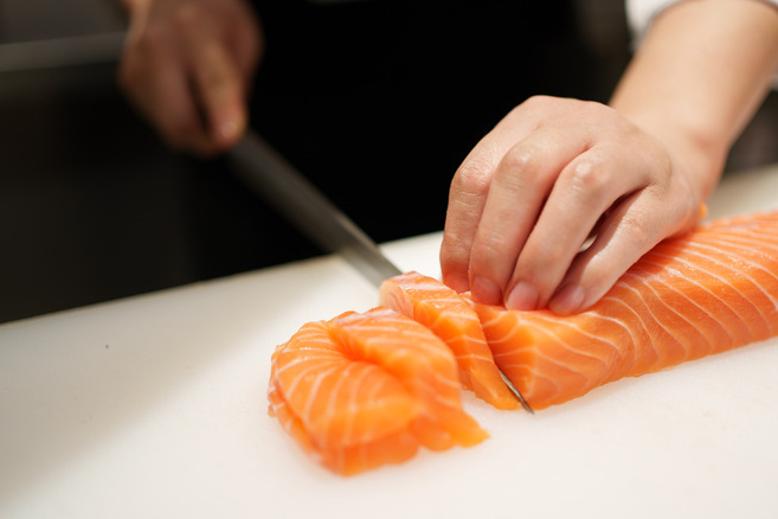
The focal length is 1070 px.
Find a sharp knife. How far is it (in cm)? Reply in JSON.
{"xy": [315, 213], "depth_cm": 46.3}
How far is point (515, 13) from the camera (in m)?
0.59
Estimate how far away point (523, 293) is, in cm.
33.8
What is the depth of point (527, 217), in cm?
33.5
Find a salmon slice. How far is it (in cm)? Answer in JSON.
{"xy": [368, 391], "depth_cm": 31.7}
